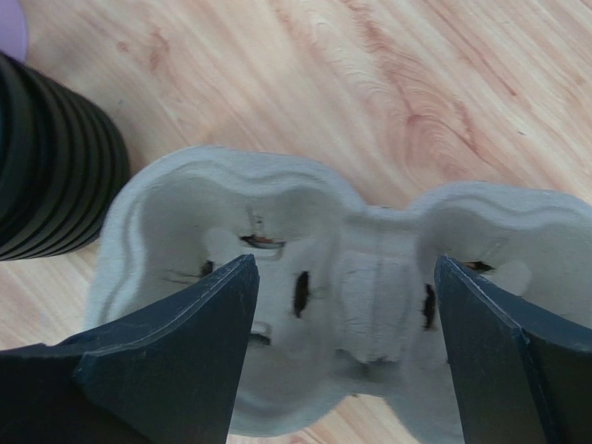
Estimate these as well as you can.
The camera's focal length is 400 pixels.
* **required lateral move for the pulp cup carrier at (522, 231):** right
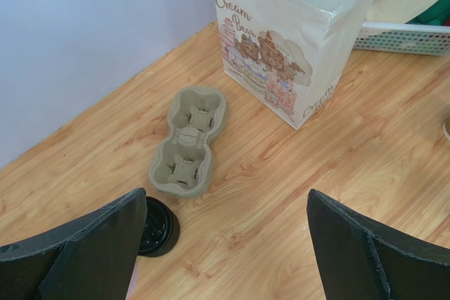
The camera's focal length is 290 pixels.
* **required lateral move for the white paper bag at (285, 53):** right
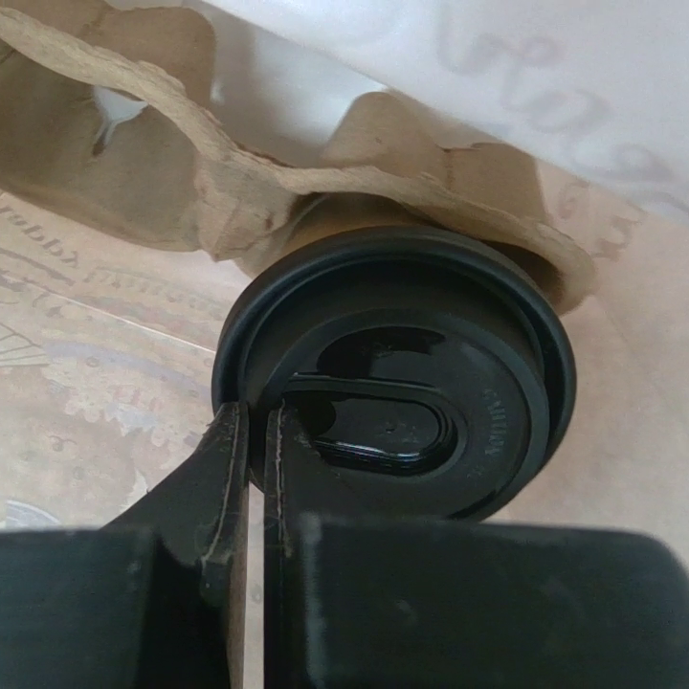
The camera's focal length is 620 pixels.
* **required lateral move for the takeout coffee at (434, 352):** right
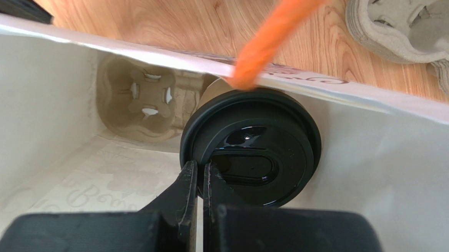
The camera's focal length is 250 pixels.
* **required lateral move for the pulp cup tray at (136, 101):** left
